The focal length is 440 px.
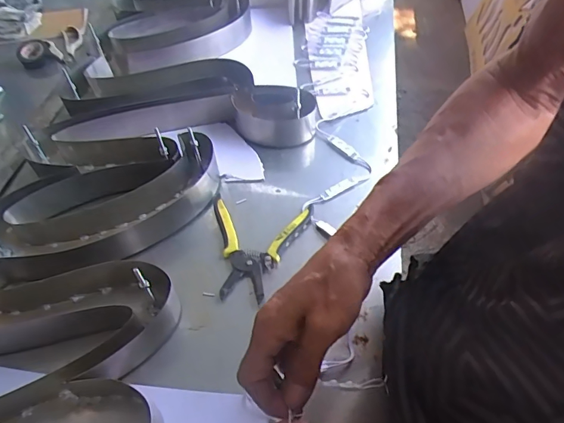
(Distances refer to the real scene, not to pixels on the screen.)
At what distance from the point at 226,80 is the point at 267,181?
0.198 metres

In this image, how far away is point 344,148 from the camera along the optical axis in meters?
0.674

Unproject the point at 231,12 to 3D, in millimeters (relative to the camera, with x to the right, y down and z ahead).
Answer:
(-102, -402, 882)

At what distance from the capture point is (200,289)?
1.755 ft

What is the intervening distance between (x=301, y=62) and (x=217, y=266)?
444mm

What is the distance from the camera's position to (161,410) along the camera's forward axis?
44.0cm

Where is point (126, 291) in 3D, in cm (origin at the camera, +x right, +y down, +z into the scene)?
(-19.3, 9.9, 54.1)

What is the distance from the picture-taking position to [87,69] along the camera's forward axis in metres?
0.760

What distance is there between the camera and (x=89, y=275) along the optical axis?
51.2 centimetres

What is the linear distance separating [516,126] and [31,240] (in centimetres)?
58.2

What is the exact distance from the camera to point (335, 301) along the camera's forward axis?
0.300 meters

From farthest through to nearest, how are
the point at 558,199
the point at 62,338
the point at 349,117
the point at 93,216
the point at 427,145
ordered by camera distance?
the point at 349,117
the point at 93,216
the point at 62,338
the point at 427,145
the point at 558,199

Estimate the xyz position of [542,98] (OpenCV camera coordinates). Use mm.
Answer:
(221, -97, 371)

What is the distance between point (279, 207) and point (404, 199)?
11.18 inches

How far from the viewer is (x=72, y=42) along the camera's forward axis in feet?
2.915

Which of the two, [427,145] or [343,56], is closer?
[427,145]

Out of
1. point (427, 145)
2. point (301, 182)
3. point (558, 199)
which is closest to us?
point (558, 199)

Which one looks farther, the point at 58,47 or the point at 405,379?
the point at 58,47

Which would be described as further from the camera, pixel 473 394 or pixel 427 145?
pixel 427 145

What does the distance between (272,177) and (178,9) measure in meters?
0.466

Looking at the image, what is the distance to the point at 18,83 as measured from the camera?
0.832 metres

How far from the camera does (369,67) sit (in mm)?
792

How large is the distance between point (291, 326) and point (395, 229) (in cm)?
11.3
